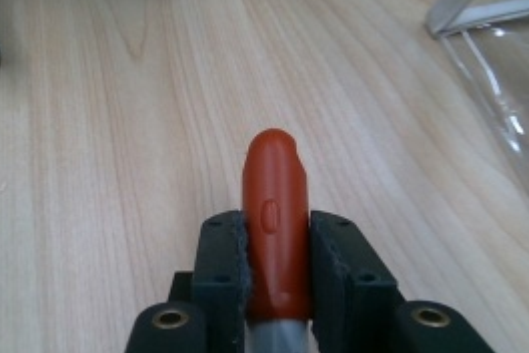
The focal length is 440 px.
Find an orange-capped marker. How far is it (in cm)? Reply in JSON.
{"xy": [273, 171], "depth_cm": 10.3}
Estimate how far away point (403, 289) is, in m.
0.127
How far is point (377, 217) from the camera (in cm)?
13.9
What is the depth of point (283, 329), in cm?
8.5
